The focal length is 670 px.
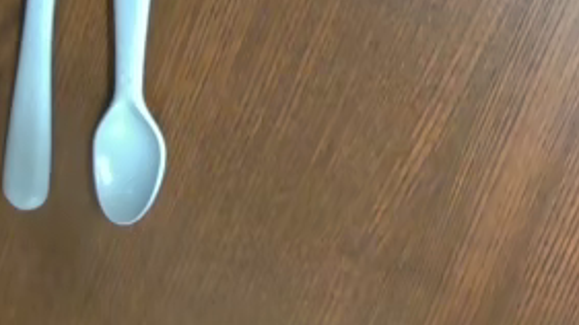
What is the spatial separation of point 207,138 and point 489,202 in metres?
0.126

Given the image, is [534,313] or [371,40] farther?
[534,313]

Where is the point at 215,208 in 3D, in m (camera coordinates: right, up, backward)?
(-0.034, -0.020, -0.307)

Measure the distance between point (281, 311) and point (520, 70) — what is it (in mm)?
151

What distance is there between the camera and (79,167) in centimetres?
30.9

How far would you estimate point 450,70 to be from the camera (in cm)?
27.9

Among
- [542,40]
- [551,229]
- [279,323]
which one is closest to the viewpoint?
[542,40]

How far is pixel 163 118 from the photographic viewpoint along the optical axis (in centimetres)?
29.8

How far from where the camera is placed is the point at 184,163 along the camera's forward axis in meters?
0.303

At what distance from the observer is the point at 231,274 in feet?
1.035

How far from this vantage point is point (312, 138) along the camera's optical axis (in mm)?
294

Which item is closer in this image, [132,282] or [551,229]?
[551,229]

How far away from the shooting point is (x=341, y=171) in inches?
11.67

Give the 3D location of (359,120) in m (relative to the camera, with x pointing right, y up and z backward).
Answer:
(0.030, 0.019, -0.289)

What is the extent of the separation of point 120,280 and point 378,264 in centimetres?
12.1

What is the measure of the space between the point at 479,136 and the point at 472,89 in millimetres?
21

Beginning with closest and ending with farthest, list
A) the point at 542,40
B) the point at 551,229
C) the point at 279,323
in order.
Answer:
the point at 542,40 → the point at 551,229 → the point at 279,323

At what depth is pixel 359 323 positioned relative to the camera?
316mm

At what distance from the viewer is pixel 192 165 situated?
30.3 cm

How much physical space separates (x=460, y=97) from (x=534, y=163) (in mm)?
42

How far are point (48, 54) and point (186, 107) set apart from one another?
0.065 metres

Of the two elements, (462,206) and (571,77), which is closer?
(571,77)

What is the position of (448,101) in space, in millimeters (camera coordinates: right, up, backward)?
(67, 26, -283)
